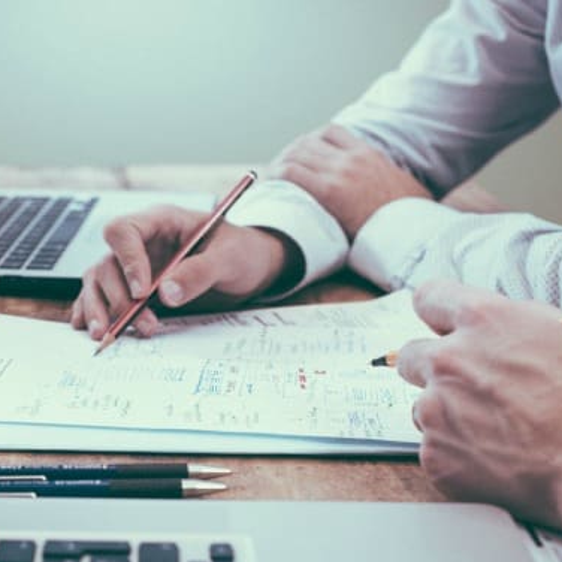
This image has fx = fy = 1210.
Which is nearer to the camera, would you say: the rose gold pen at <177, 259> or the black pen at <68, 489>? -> the black pen
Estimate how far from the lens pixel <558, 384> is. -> roughly 49.6cm
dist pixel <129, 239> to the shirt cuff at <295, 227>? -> roughly 11.5cm
